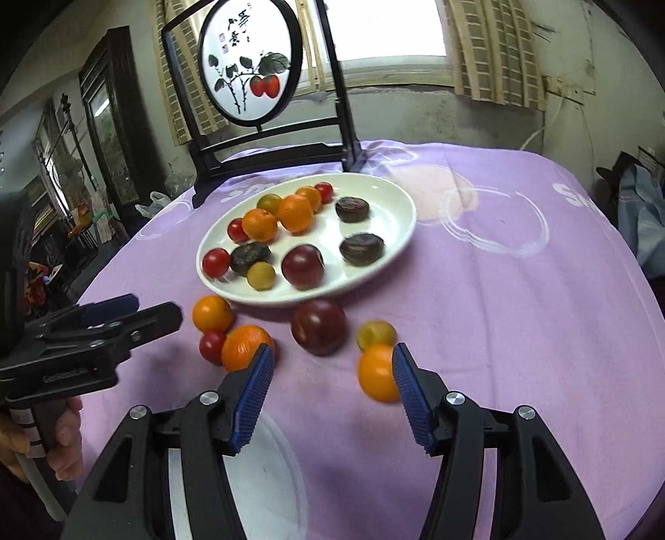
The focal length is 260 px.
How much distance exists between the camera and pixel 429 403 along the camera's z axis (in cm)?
7.4

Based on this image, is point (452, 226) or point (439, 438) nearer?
point (439, 438)

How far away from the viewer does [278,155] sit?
0.46 m

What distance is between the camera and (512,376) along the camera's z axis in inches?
5.48

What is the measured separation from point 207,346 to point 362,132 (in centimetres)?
103.3

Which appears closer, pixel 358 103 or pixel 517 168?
pixel 517 168

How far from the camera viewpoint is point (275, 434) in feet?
0.48

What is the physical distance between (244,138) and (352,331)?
0.44m

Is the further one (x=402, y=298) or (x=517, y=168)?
(x=517, y=168)

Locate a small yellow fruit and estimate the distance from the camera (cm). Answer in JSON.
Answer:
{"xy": [261, 275], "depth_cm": 23.4}

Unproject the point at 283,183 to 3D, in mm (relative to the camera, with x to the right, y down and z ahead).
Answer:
(-76, -135, 382)

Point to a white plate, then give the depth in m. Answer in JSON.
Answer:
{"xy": [407, 216], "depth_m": 0.262}

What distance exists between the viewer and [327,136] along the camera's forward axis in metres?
1.01

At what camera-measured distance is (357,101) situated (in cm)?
87.2

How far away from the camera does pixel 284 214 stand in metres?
0.29

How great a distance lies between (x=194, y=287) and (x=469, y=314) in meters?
0.30

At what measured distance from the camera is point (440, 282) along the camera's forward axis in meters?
0.22

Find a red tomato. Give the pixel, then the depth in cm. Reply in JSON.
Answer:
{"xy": [216, 261], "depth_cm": 24.0}

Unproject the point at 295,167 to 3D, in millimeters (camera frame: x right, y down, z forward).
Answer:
(-77, -215, 502)

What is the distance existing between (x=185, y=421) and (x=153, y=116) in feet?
5.81

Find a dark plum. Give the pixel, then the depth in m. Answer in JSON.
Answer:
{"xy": [318, 327], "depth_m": 0.174}
